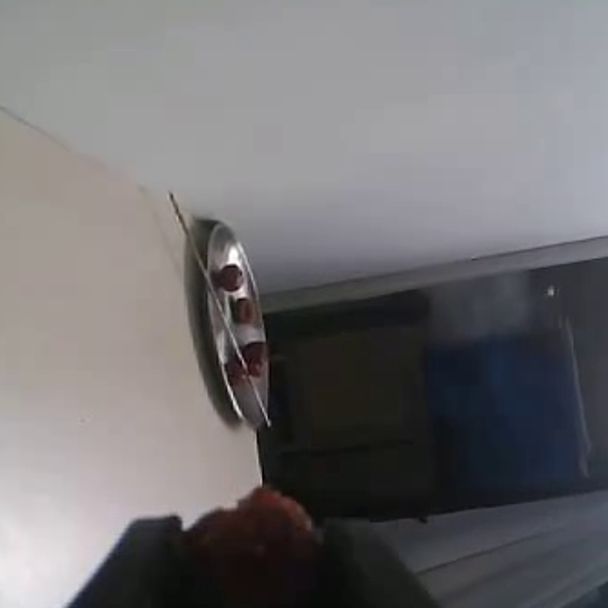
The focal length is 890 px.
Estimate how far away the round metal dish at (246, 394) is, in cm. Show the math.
Actual span ≈ 19.7 cm
Edge pixels: (220, 222), (249, 425)
Span in pixels = √((249 − 220)² + (425 − 222)²) = 205 px
Distance from the camera = focal length × actual span ÷ span in pixels = 890 × 19.7 ÷ 205 = 85.5 cm
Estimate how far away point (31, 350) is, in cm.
47.4
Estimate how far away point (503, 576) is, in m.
2.353
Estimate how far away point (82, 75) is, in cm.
46.7
